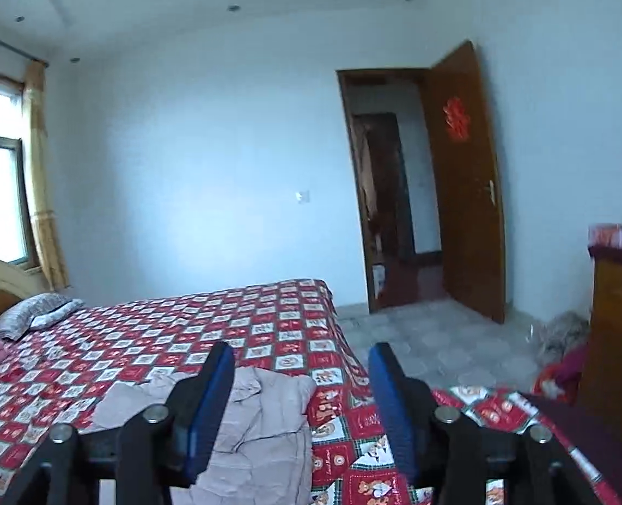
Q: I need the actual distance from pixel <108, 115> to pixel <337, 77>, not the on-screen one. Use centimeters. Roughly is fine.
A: 195 centimeters
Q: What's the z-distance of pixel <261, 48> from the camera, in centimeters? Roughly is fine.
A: 234 centimeters
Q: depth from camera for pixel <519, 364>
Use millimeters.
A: 1557 millimeters
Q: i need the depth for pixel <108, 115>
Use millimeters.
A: 2254 millimeters
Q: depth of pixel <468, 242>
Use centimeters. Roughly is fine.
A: 240 centimeters
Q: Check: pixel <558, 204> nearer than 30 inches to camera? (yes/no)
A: no
